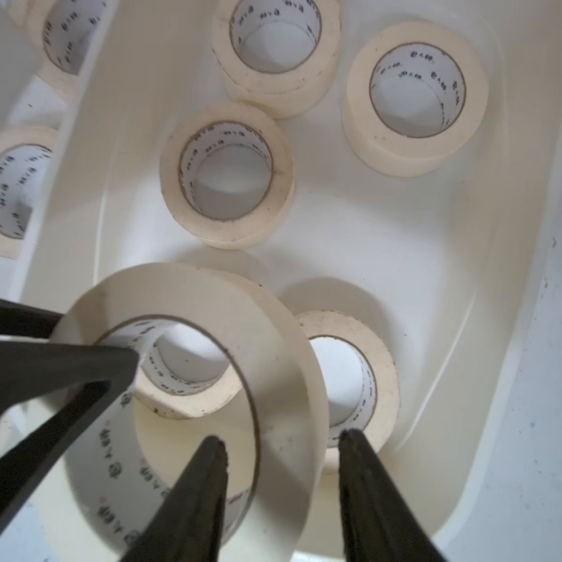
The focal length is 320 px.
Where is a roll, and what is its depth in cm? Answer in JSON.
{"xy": [415, 51], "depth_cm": 28.2}
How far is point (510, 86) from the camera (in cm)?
27.8
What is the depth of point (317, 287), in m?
0.292
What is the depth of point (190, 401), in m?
0.253
